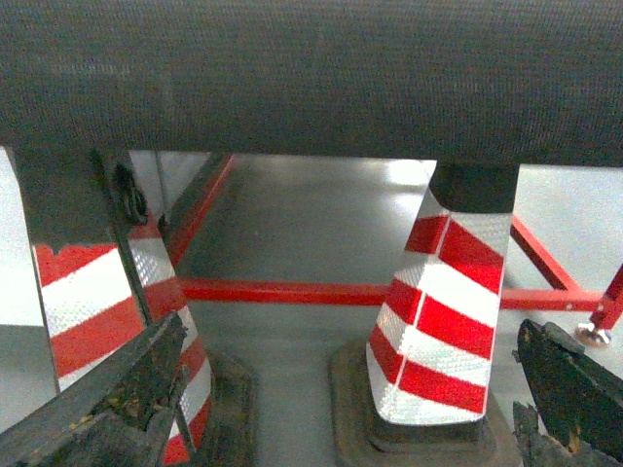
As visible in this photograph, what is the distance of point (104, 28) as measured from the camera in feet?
0.452

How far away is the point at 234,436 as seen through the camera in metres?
0.716

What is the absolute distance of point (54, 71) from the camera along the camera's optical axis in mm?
146

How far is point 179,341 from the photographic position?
10.2 centimetres

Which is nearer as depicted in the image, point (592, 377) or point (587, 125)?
point (592, 377)

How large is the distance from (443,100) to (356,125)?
0.035 meters

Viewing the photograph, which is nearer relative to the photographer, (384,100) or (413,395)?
(384,100)

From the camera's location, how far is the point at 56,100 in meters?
0.153

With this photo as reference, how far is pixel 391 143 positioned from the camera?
6.78 inches

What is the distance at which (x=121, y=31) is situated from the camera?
13.8 centimetres

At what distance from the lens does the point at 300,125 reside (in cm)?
16.3

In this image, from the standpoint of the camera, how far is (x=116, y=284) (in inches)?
18.96

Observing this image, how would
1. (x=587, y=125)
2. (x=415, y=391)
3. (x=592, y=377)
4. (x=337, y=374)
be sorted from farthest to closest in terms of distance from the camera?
(x=337, y=374), (x=415, y=391), (x=587, y=125), (x=592, y=377)

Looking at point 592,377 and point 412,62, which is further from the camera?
point 412,62

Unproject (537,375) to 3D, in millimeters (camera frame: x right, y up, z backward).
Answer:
(52, -32, -95)

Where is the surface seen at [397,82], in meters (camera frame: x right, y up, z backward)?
(0.029, 0.062, -0.151)

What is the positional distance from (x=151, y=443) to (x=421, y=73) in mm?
146

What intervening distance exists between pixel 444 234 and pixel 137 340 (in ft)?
1.738

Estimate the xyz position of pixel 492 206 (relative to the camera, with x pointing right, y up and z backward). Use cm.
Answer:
(24.1, 5.1, -55.2)

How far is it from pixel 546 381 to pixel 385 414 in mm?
683

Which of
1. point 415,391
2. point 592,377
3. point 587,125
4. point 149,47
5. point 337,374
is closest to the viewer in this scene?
point 592,377

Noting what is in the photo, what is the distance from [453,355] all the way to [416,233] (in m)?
0.213

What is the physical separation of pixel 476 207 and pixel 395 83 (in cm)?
44.3
